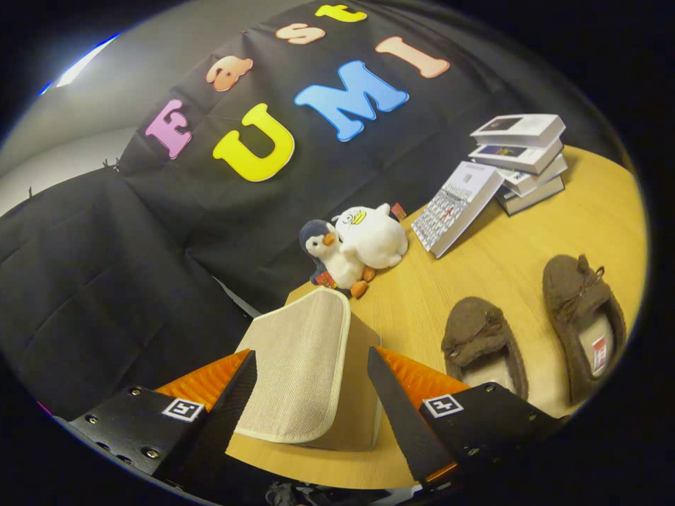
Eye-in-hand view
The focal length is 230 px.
need distance point (x=260, y=176) to the beige fabric storage box at (x=305, y=369)
Reply in plain English. Just about 82.9 centimeters.
I'd like the distance from the camera to the wooden table at (x=508, y=259). Reply in plain English. Depth: 31.9 centimeters.
So is the beige fabric storage box at (x=305, y=369) further from the camera than 30 centimeters, would you say? Return a boolean. false
What's the depth to point (x=439, y=230)? Reply in plain English. It's about 46.0 centimeters away.
Which has the larger depth value, point (x=276, y=96) or point (x=339, y=374)? Reply in plain English. My answer is point (x=276, y=96).
Which is closer to the camera if you compare point (x=260, y=176) and point (x=228, y=287)? Reply in plain English. Closer: point (x=260, y=176)
Which is nearer to us in this shot, point (x=152, y=295) or point (x=406, y=325)? Reply in plain English. Point (x=406, y=325).
